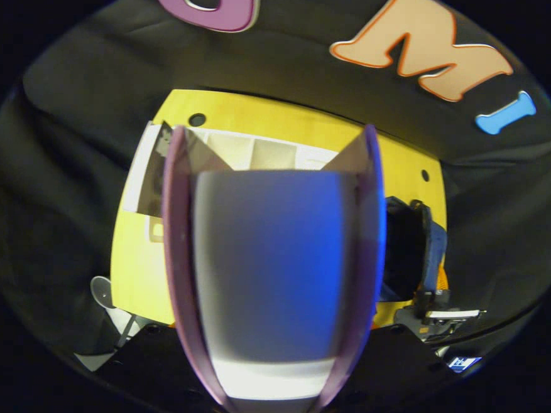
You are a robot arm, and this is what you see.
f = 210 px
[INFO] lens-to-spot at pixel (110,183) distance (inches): 22.8
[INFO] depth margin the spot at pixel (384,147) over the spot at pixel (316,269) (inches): 20.7
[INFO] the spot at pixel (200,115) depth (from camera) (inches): 19.3
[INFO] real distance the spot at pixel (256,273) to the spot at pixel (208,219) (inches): 1.0
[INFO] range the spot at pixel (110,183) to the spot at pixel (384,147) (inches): 39.8
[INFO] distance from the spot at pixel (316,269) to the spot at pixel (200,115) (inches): 22.9
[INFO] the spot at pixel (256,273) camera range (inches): 2.4
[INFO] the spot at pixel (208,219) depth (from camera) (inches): 2.5
